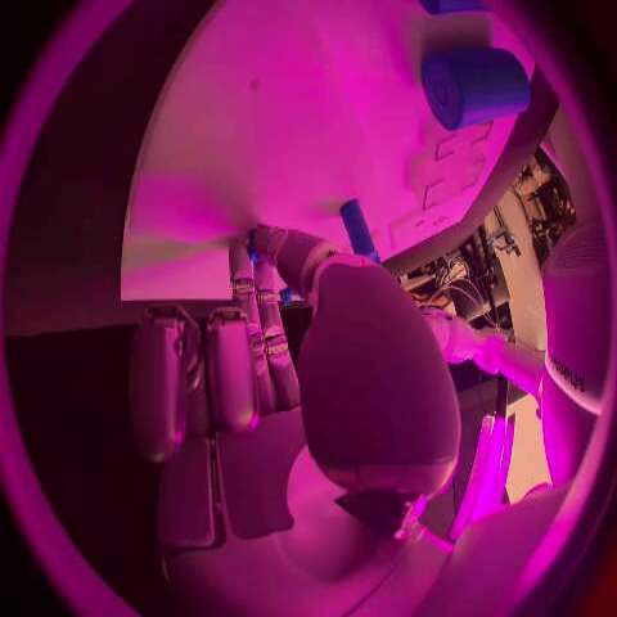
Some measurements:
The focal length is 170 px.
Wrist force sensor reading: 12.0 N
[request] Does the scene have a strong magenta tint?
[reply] Yes, the scene has a strong magenta tint.
[request] From this vantage point, how far off is the blue rod located at (357, 230)? (in centimetres) Round it.
[reply] 11cm
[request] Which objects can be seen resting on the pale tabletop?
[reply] A thick blue cylinder, a thinner blue rod and part of another blue object at the upper edge can be seen on the tabletop.
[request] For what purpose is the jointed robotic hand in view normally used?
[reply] It is normally used for grasping and manipulating objects.
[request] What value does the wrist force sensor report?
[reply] The wrist force sensor reports 12.0 N.
[request] For this image, is the camera closer to the surface at (163, 206) or not, when compared with the surface at (351, 165)?
[reply] Yes
[request] Depth of the surface at (386, 145) from the viewer? (in centimetres) Round it.
[reply] 9cm
[request] Please compare the surface at (278, 145) and the surface at (359, 223) and say which is nearer to the camera.
[reply] The surface at (278, 145)
